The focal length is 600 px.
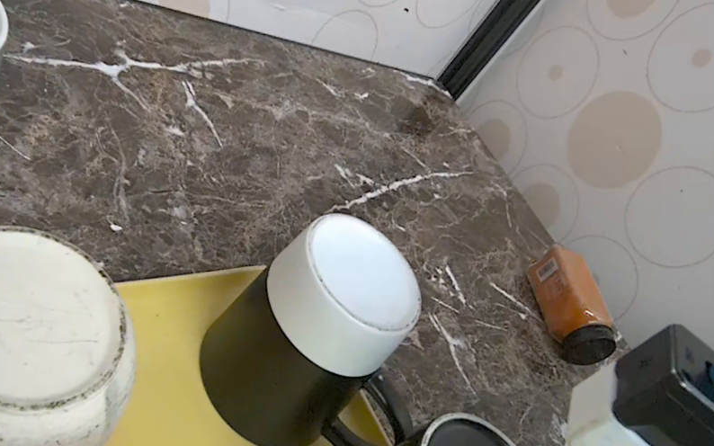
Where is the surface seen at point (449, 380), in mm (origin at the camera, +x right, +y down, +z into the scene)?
(66, 113, 461)

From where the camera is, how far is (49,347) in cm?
18.3

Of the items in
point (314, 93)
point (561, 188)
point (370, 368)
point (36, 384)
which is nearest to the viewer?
point (36, 384)

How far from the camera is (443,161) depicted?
27.72 inches

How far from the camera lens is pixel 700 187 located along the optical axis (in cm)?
72.3

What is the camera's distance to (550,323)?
0.598m

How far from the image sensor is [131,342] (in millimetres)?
206

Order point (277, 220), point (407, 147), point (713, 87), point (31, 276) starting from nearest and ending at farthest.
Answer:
point (31, 276) → point (277, 220) → point (407, 147) → point (713, 87)

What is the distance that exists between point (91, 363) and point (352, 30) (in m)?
0.636

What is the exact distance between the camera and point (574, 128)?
819 millimetres

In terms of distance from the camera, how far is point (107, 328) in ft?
0.658

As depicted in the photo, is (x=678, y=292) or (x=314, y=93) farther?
(x=678, y=292)

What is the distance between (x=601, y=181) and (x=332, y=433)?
1.873ft

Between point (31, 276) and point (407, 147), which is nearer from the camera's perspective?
point (31, 276)

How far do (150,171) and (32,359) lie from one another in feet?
0.807

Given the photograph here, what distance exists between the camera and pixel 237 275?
0.375 meters

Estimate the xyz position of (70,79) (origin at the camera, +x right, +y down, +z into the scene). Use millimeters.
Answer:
(-206, -95, 417)

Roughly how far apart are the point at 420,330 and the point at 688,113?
437mm

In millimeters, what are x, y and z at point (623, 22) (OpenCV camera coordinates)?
(299, -211, 782)

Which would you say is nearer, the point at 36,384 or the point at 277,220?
the point at 36,384

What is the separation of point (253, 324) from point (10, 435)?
14.7 cm

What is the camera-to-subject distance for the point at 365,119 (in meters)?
0.657

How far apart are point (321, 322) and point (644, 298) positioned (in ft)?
1.936
